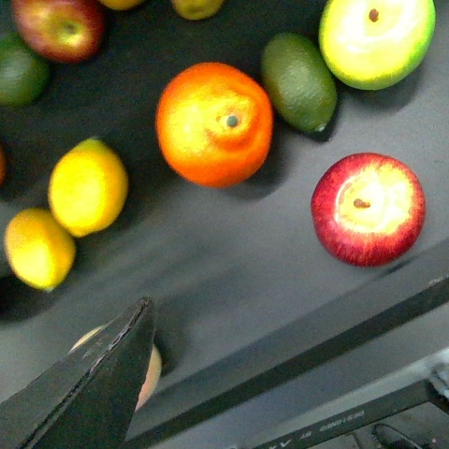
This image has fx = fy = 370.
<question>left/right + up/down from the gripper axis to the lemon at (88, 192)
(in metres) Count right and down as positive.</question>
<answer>(-0.171, 0.065)</answer>
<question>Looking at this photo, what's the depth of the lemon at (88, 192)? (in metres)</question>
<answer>0.325</answer>
